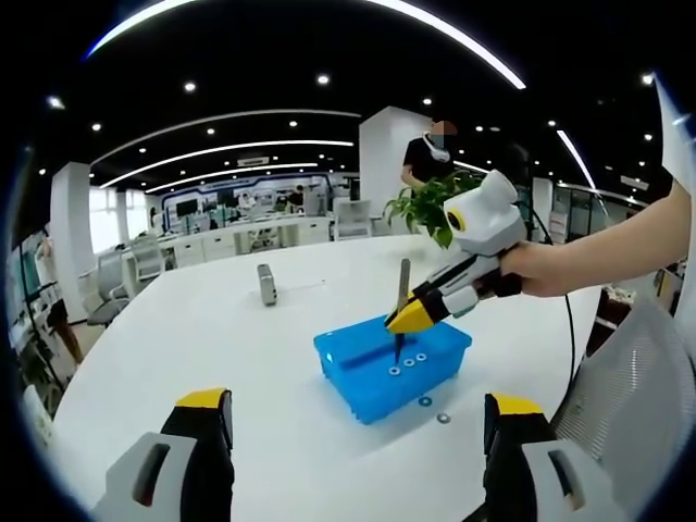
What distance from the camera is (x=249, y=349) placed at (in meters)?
0.328

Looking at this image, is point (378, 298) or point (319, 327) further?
point (378, 298)

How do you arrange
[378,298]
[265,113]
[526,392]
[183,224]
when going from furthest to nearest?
[183,224], [265,113], [378,298], [526,392]

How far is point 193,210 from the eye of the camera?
3.696 meters

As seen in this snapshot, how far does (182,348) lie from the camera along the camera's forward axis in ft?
1.011

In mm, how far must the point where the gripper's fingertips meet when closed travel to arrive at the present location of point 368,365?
187

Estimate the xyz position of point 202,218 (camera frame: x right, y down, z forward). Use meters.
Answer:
(-3.625, -1.493, 4.188)

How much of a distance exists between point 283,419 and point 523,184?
6.781ft

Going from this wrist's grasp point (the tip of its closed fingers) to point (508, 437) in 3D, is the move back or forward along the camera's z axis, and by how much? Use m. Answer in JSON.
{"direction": "back", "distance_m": 0.063}

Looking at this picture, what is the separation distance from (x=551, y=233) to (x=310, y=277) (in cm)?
588.6

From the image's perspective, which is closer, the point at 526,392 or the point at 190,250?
the point at 526,392

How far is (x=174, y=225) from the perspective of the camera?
4.048 m

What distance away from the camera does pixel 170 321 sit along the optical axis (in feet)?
1.291

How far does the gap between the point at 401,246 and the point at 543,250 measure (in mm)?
884

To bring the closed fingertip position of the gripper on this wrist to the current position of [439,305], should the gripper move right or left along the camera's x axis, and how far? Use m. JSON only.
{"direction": "right", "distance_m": 0.071}

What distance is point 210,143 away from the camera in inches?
124.69

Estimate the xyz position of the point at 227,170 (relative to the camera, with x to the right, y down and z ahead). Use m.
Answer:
(-3.089, -2.615, 4.187)

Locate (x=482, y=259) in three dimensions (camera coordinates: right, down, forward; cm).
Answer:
(12.1, -2.4, 20.7)

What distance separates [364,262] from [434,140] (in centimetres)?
122.3

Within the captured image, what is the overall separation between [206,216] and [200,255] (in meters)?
3.043

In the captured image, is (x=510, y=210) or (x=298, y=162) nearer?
(x=510, y=210)

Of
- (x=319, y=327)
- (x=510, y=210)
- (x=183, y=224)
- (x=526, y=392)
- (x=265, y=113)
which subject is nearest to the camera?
(x=510, y=210)

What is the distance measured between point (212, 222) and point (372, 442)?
18.264 feet

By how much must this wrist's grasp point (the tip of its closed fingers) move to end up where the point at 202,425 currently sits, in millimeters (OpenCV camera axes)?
(-63, -5, -57)

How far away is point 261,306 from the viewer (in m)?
0.478

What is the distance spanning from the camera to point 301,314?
1.452ft

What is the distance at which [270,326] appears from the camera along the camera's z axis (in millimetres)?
399
